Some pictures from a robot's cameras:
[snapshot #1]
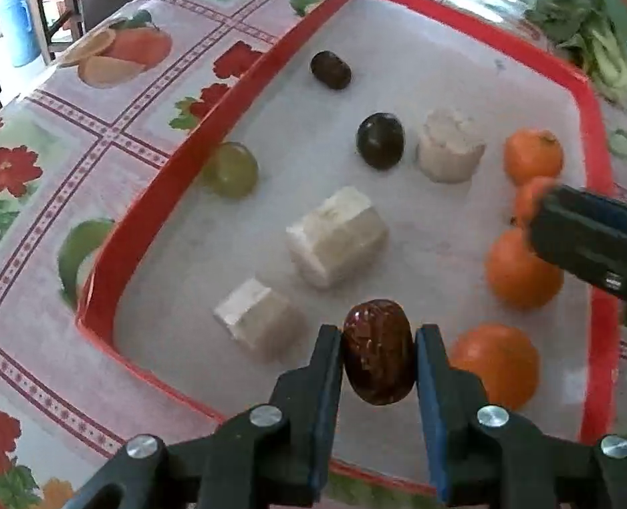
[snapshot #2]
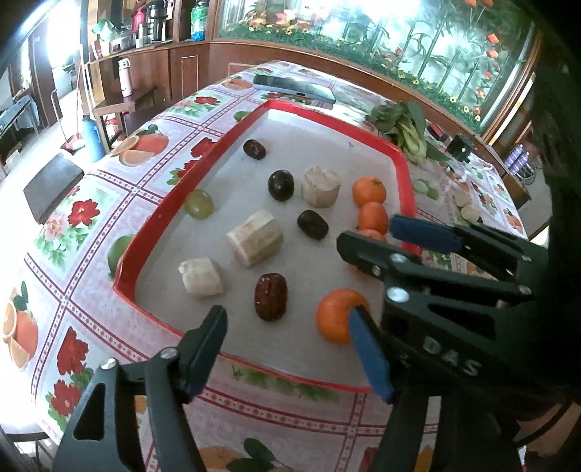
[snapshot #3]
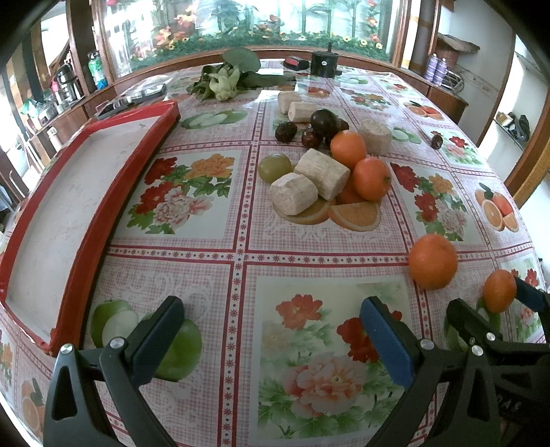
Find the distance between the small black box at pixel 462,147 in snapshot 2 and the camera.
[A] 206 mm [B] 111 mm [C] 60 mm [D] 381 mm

[D] 381 mm

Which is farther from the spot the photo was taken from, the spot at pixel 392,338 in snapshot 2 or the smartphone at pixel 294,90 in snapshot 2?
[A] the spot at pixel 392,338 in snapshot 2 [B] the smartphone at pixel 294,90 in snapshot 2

[B] the smartphone at pixel 294,90 in snapshot 2

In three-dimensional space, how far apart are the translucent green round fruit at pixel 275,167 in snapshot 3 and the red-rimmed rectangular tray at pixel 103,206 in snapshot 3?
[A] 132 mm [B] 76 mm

[A] 132 mm

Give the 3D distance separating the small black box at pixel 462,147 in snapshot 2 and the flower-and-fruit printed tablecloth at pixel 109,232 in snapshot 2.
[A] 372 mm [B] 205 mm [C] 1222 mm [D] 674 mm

[D] 674 mm

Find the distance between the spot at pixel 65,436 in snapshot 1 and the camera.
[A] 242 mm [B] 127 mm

[B] 127 mm

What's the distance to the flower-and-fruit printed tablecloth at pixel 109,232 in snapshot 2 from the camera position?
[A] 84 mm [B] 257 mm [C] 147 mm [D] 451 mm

[C] 147 mm

